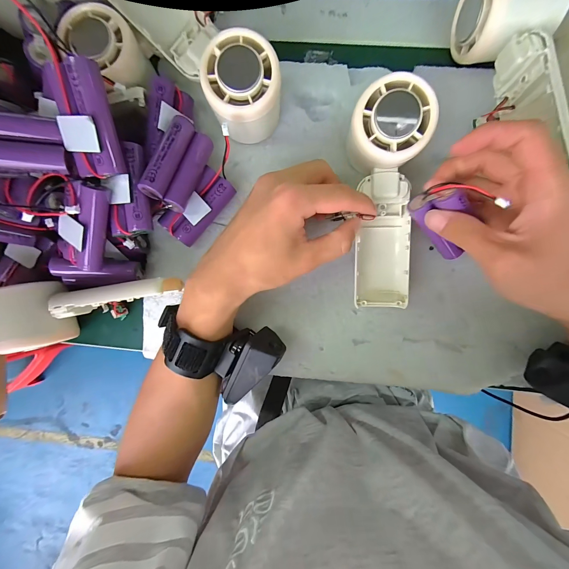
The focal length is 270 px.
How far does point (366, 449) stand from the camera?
0.813ft

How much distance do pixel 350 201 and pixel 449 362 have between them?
0.173m

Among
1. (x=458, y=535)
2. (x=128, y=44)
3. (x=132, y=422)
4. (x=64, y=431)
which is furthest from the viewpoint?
(x=64, y=431)

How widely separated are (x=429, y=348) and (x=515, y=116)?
200 mm

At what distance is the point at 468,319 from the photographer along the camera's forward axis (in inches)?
9.54

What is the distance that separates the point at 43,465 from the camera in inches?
42.33

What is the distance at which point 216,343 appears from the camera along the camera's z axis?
8.34 inches

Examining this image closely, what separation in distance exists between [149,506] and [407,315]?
0.263m

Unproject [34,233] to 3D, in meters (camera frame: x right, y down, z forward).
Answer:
(-0.223, -0.046, 0.239)

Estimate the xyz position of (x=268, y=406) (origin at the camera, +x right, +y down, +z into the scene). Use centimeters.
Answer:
(-2.0, 15.6, 34.3)

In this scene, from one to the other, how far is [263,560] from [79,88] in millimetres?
307

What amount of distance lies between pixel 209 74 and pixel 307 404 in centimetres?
34.2

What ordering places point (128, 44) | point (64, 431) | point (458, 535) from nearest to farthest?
point (458, 535), point (128, 44), point (64, 431)

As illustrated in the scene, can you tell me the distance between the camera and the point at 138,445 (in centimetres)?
23.5

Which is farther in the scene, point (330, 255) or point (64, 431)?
point (64, 431)

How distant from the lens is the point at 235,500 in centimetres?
23.7

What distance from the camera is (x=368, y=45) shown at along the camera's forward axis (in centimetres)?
23.9

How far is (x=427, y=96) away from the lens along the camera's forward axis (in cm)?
17.9

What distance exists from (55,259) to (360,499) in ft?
1.005

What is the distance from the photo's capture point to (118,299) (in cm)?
24.8

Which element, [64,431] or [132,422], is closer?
[132,422]

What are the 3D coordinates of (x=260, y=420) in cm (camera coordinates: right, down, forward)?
(-3.0, 17.2, 33.9)

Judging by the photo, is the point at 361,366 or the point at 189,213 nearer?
the point at 189,213
